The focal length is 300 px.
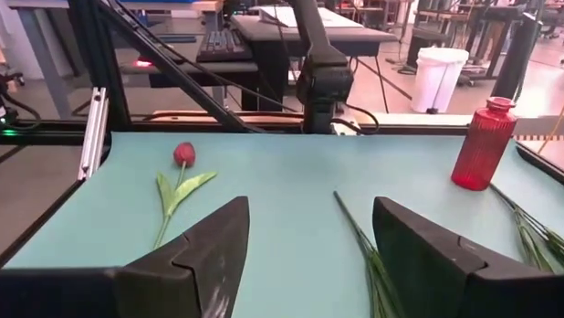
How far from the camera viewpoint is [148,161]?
471mm

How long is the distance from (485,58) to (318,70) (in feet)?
14.16

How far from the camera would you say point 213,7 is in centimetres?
193.9

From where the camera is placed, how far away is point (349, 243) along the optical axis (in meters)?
0.34

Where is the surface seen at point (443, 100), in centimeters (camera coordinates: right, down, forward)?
(168.0, -61.4, 304.8)

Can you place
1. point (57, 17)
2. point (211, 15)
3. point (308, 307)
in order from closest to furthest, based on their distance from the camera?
point (308, 307) < point (211, 15) < point (57, 17)

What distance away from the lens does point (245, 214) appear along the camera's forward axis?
0.10 meters

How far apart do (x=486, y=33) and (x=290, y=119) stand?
13.613 ft

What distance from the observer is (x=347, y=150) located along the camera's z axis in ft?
1.70

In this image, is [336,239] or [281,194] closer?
[336,239]

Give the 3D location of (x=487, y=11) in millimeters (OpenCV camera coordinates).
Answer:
(2431, -1742, 3436)

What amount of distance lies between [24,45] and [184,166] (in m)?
4.01

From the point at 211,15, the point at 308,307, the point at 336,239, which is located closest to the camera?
the point at 308,307

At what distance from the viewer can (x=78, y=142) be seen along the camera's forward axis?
525 mm

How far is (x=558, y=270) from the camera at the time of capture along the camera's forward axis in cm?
31.2

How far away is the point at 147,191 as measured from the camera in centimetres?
41.0

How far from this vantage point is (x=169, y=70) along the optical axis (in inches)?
18.51

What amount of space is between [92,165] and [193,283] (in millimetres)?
472

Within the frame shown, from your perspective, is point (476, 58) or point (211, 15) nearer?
point (211, 15)

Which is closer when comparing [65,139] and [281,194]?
[281,194]

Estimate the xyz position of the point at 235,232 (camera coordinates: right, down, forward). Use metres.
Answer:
(-0.013, 0.021, 0.084)

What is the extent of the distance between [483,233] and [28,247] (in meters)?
0.53

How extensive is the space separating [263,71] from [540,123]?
3095mm
